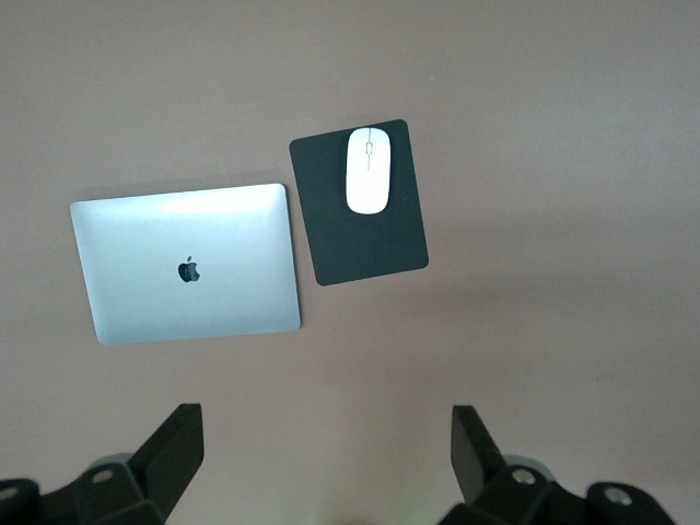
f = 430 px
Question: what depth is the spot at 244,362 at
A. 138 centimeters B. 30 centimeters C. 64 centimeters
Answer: C. 64 centimeters

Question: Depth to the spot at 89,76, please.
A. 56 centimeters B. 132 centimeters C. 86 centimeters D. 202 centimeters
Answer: A. 56 centimeters

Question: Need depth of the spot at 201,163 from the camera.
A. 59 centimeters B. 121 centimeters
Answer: A. 59 centimeters

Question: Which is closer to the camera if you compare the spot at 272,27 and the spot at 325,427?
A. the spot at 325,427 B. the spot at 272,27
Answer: B. the spot at 272,27

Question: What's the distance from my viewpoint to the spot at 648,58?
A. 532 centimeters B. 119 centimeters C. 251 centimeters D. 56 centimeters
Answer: D. 56 centimeters

